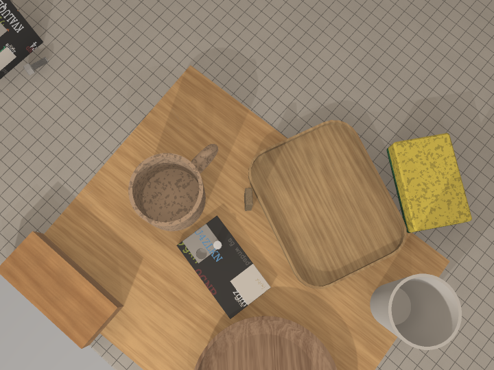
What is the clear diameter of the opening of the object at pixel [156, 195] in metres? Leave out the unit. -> 0.069
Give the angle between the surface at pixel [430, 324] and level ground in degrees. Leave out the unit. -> 84
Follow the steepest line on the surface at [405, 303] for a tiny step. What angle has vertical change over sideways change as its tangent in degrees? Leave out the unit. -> 0
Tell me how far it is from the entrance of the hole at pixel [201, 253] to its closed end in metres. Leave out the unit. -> 0.004
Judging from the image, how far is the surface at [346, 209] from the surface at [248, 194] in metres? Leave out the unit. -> 0.125
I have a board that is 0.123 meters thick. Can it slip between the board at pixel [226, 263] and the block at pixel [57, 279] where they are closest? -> No
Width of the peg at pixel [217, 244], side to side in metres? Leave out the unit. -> 0.009
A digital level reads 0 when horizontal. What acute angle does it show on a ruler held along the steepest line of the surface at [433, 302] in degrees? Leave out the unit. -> 84
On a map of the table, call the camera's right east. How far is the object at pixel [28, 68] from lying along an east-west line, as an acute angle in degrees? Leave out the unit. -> 33
